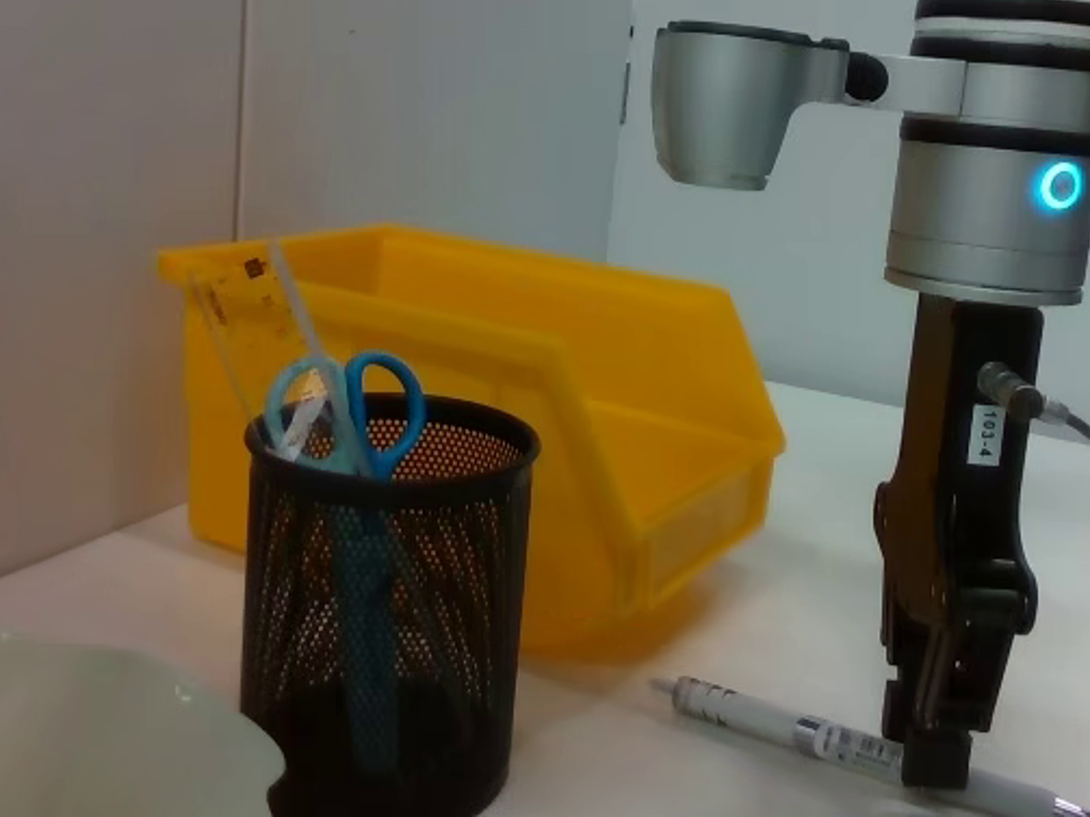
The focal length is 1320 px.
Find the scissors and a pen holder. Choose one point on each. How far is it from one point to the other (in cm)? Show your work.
Scissors: at (354, 454), depth ~ 36.8 cm
Pen holder: at (384, 584), depth ~ 35.1 cm
Gap in the image plane ~ 3.5 cm
Depth gap = 36.8 - 35.1 = 1.7 cm
Total distance = sqrt(gap in the image plane**2 + depth gap**2) = sqrt(3.5**2 + 1.7**2) = 3.9 cm
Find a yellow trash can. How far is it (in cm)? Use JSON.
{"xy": [629, 367], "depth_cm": 57.5}
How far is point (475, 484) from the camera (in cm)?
35.0
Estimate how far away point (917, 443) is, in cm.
37.3
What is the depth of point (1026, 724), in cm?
46.5
